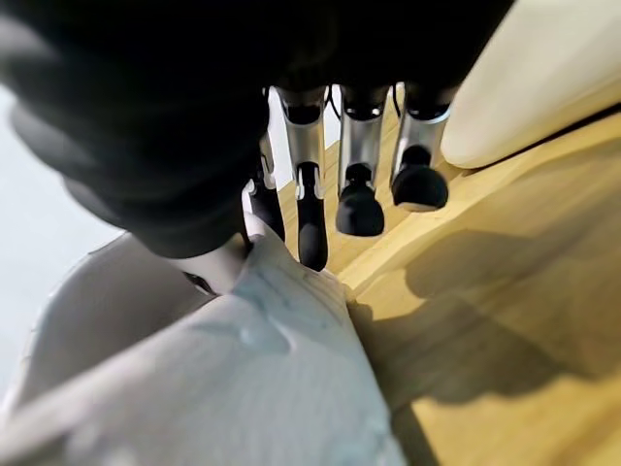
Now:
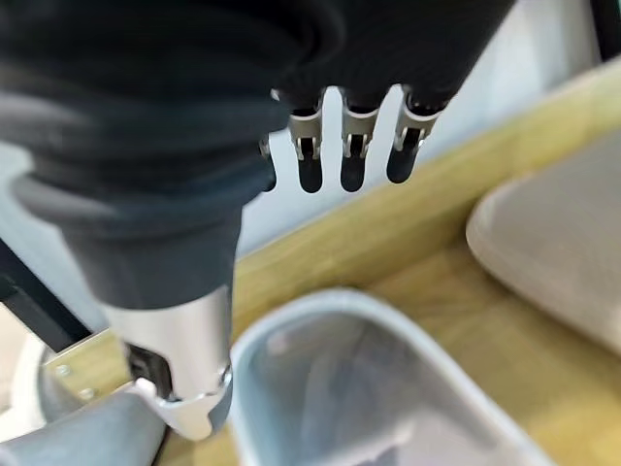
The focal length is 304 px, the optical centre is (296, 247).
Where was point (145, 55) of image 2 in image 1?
on the gripper
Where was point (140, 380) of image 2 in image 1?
on the gripper
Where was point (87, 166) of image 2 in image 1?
on the gripper
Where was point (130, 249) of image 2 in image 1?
on the gripper
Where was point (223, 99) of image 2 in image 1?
on the gripper
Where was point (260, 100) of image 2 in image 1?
on the gripper
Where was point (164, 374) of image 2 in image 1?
on the gripper
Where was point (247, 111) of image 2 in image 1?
on the gripper
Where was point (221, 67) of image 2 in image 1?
on the gripper
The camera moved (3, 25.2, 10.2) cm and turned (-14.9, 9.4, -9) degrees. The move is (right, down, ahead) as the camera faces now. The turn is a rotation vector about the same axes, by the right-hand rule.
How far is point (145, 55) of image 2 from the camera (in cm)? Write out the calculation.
In image 1: it moves with the camera, so can't triangulate
Depth: about 4.1 cm
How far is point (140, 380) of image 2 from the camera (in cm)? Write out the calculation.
In image 1: it moves with the camera, so can't triangulate
Depth: about 7.3 cm
